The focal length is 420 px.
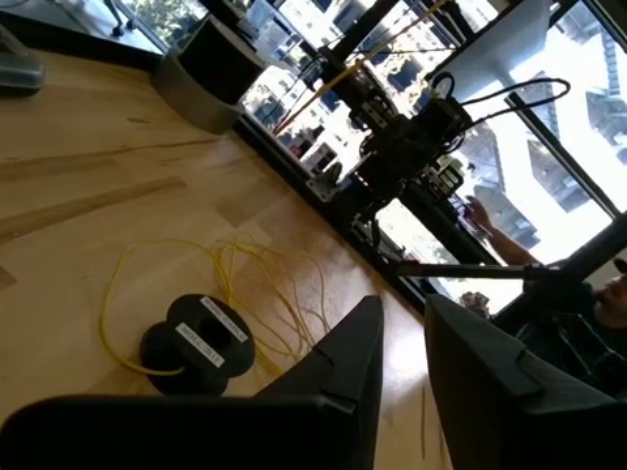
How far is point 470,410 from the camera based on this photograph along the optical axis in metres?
0.067

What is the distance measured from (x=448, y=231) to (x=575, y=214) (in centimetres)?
178.4

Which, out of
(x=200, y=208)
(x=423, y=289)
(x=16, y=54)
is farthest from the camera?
(x=423, y=289)

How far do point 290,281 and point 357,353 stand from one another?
1.489 ft

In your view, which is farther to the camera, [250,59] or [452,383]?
[250,59]

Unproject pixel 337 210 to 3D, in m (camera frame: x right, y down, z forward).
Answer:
(0.047, -0.045, 0.800)

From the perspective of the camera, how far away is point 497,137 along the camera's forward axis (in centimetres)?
264.1

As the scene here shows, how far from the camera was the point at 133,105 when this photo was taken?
0.572 m

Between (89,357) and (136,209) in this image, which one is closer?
(89,357)

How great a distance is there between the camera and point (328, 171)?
0.859 meters

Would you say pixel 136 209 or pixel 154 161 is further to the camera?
pixel 154 161

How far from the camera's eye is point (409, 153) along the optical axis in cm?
57.6

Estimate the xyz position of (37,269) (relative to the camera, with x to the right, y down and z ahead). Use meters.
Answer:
(-0.176, 0.022, 0.288)

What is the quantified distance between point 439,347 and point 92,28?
2.110 ft

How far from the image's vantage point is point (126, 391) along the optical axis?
0.266 m

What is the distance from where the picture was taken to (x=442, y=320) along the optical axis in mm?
81

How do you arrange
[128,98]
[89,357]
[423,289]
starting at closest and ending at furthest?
[89,357]
[128,98]
[423,289]

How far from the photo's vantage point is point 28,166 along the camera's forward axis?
1.153ft

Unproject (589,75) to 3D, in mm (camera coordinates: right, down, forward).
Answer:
(1525, -886, 2188)

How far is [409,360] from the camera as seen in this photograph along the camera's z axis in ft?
2.019

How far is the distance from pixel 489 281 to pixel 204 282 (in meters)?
0.676

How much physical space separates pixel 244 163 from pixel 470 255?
33.18 inches
